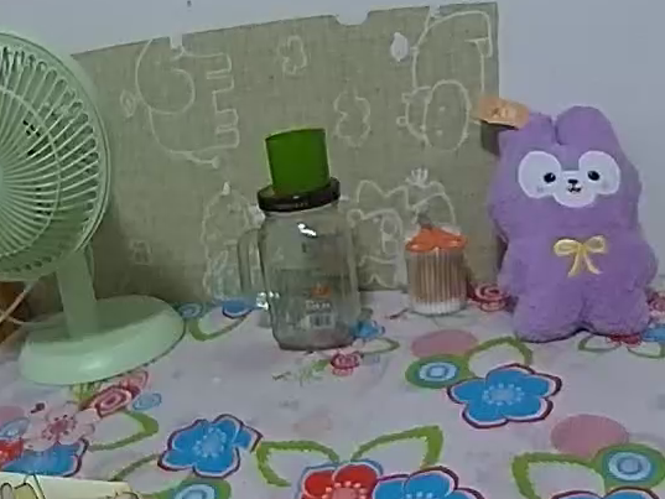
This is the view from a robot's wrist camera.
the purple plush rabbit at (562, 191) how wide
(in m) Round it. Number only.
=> 0.12
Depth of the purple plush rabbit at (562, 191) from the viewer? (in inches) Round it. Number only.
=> 26
